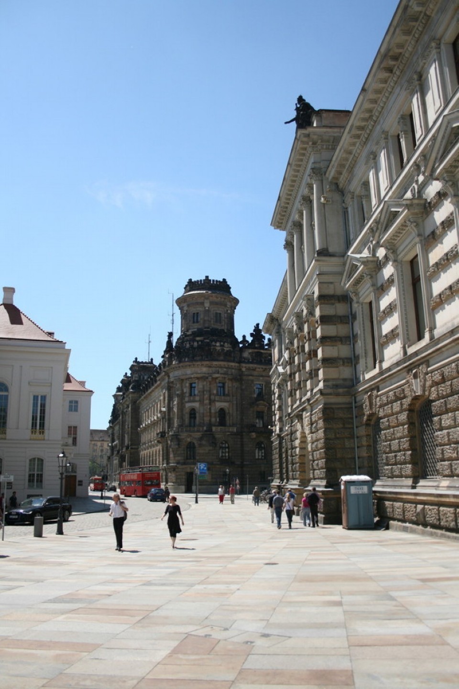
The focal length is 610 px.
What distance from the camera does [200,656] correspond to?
6270mm

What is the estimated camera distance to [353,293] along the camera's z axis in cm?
2433

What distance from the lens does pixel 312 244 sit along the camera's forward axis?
28719 mm

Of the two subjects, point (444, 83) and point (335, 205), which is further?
point (335, 205)

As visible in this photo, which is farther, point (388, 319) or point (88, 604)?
point (388, 319)

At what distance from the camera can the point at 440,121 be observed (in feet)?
53.3

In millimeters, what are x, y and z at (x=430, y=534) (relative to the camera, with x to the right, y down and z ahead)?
(5534, 5245, 16844)

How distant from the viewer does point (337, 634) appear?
6973mm

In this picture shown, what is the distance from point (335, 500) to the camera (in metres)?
24.5

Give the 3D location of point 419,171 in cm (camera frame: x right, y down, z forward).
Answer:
(555, -506, 1791)

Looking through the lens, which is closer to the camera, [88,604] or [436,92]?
[88,604]

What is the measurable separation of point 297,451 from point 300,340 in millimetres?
5696

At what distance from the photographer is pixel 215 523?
29969 mm

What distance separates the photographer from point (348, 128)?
2339cm

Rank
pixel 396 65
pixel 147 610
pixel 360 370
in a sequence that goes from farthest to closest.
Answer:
1. pixel 360 370
2. pixel 396 65
3. pixel 147 610

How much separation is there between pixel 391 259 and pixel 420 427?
18.0ft

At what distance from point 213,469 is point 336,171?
57.3 m

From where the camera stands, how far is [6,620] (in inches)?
318

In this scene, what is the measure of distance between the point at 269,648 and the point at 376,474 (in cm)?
1674

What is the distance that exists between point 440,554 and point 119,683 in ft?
31.6

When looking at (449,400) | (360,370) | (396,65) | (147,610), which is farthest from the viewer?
(360,370)

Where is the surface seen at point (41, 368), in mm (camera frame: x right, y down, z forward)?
(-13436, 1695, 43812)

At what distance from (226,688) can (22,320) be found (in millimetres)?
45395
